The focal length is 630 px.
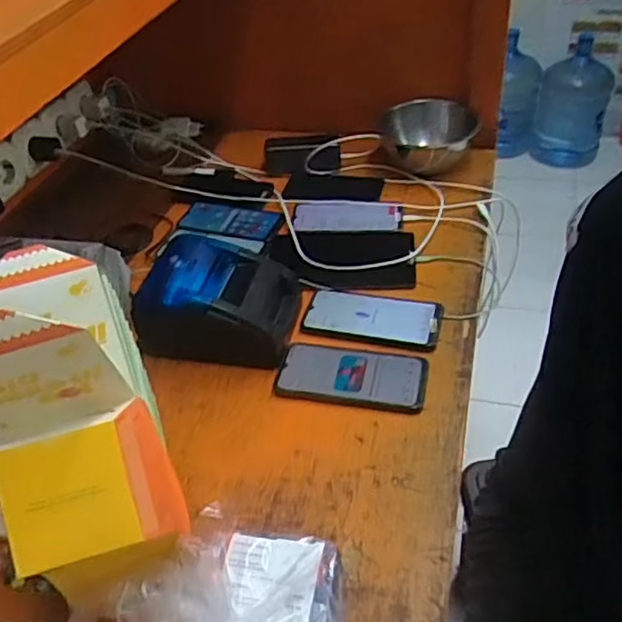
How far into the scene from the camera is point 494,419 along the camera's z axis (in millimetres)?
1877

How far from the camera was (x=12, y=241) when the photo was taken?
1010 millimetres

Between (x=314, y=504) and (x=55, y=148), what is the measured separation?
82.5cm

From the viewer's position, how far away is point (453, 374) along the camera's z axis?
740 mm

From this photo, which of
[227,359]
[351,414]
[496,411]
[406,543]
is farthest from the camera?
[496,411]

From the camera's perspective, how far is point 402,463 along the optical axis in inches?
25.77

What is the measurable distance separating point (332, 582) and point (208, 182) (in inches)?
30.64

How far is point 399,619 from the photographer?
0.54 metres

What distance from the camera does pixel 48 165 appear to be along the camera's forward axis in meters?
1.08

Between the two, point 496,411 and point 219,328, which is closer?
point 219,328

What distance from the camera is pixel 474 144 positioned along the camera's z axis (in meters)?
1.07

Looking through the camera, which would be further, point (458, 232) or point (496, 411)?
point (496, 411)

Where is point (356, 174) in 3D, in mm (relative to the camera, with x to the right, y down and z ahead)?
(80, -243, 1123)

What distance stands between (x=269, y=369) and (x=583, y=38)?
2376mm

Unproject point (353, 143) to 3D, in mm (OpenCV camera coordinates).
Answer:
(72, -284, 1073)

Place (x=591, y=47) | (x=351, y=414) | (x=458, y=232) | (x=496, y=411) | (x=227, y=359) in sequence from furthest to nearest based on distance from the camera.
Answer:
1. (x=591, y=47)
2. (x=496, y=411)
3. (x=458, y=232)
4. (x=227, y=359)
5. (x=351, y=414)

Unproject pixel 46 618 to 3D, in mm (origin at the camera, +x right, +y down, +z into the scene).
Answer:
(-233, 271, 555)

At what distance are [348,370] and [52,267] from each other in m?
0.37

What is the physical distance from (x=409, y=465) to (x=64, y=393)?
0.36 metres

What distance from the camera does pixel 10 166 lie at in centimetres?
104.7

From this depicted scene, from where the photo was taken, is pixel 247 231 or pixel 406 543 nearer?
pixel 406 543

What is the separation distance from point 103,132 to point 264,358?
64.1cm

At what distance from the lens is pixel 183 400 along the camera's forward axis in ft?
2.47
